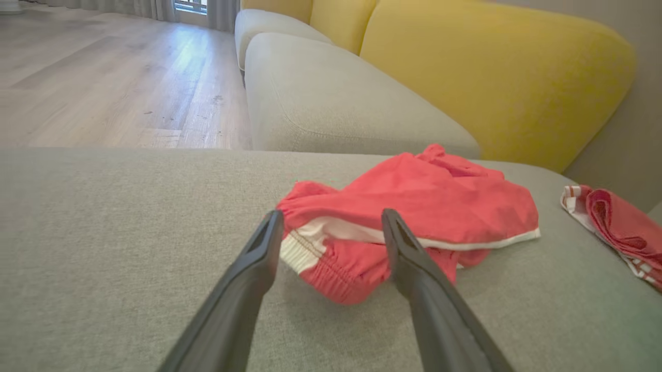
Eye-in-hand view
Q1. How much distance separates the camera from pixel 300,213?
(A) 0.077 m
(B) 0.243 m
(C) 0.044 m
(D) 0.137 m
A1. D

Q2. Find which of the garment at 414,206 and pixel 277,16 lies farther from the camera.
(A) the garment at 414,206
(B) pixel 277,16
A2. B

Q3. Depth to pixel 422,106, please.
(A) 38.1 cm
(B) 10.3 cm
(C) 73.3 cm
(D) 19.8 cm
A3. C

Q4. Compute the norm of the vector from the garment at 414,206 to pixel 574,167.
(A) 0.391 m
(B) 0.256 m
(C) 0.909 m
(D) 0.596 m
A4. C

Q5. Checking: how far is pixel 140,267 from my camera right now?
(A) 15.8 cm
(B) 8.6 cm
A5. A

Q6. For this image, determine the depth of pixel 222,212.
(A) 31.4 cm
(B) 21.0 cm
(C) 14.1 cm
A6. B

